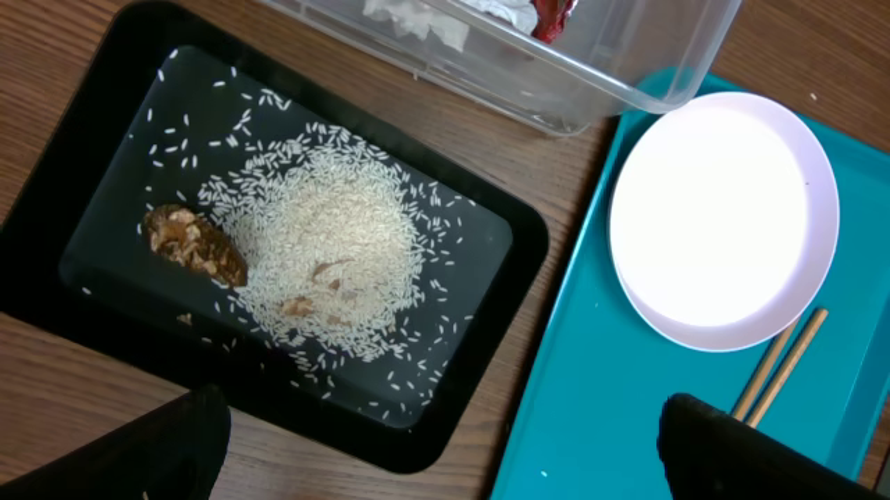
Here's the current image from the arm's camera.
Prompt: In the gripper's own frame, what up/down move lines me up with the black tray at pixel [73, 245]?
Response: The up/down move of the end effector in its own frame that lines it up with the black tray at pixel [73, 245] is 1.7 inches down.

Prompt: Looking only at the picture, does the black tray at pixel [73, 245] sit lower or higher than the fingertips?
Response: The black tray at pixel [73, 245] is higher in the picture.

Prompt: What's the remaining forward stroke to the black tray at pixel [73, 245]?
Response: 6.8 inches along the approach axis.

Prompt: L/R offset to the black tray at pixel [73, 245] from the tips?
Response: 8.8 inches left to line up with the black tray at pixel [73, 245].

